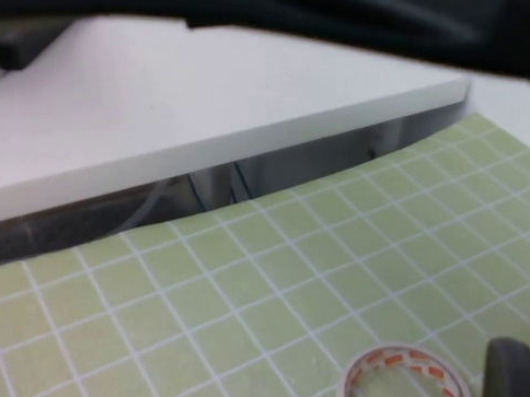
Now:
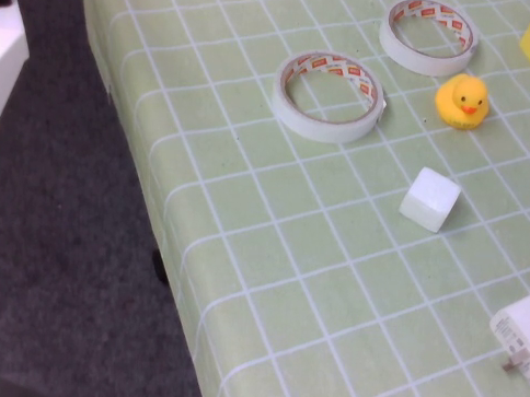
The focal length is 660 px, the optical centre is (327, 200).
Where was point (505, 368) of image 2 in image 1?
out of view
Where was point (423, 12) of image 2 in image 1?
[387, 361]
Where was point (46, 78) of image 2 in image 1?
out of view
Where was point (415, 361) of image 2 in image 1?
out of view
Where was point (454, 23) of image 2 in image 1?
[432, 370]
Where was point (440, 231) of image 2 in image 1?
out of view
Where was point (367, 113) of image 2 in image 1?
out of view
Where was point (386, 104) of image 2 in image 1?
out of view
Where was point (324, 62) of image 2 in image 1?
out of view
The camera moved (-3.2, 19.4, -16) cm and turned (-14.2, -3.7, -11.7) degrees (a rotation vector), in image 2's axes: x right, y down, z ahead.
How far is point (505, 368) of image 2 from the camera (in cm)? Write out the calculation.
Same point in image 1: out of view, so can't triangulate
Depth by eye ≈ 45.2 cm
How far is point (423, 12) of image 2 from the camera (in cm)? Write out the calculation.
Same point in image 1: (387, 361)
Lens distortion: small
With the camera's turn undone = (387, 361) rotated by (14.2, 3.7, 11.7) degrees = (411, 209)
Parallax in y = 209 - 12 = 197 px
Pixels from centre = 209 - 200 = 9 px
Depth = (focal length * move down - pixels from centre * move ahead) / parallax = (660 * 19.4 - 9 * (-16)) / 197 = (12804 - (-144)) / 197 = 12948 / 197 = 65.7 cm
